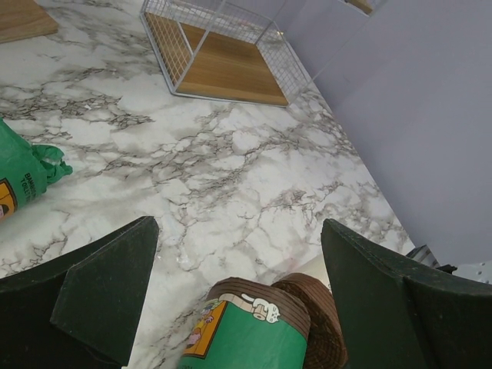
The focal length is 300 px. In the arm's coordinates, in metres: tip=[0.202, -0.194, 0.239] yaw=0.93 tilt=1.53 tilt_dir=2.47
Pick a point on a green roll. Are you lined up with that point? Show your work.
Green roll: at (251, 326)
Spot straight below the gripper: (116, 319)
Gap right in the picture ≈ 0.100 m
Gap up in the picture ≈ -0.010 m
Picture right, in the arm's axes = (cos(yaw), sin(yaw)) = (cos(0.93), sin(0.93)) = (0.598, 0.802)
Picture up, in the arm's axes = (-sin(yaw), cos(yaw)) = (-0.802, 0.598)
Move = gap right × picture right + gap up × picture up = 0.100 × (0.598, 0.802) + (-0.010) × (-0.802, 0.598) = (0.068, 0.074) m
New position = tip + move = (0.202, -0.194) + (0.068, 0.074) = (0.270, -0.120) m
Distance to move = √(0.068² + 0.074²) = 0.100 m
Lined up (within 0.02 m)? 0.100 ≥ 0.02, so no
